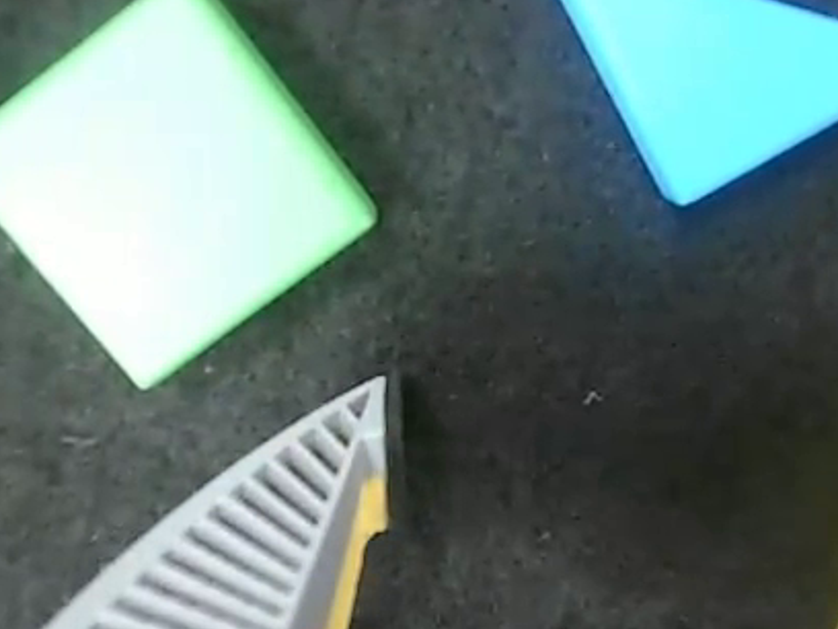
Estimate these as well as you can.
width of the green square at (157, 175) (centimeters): 3.6
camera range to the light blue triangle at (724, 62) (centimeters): 10.5
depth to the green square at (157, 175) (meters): 0.106
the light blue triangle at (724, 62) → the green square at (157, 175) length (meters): 0.065
